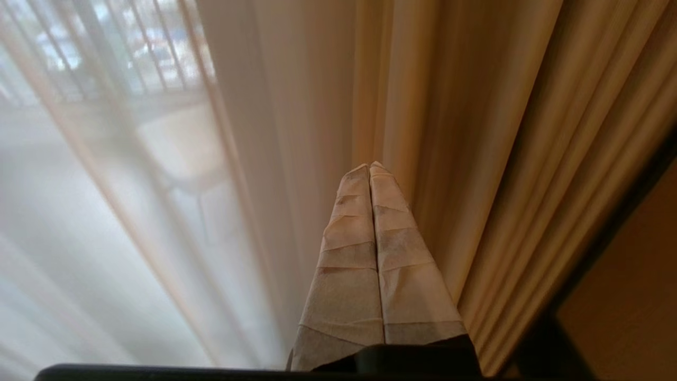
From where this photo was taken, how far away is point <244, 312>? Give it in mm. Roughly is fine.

Close to 813 mm.

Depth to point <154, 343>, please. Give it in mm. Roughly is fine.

Roughly 865 mm from the viewpoint.

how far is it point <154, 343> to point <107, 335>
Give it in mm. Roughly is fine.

It's about 110 mm.

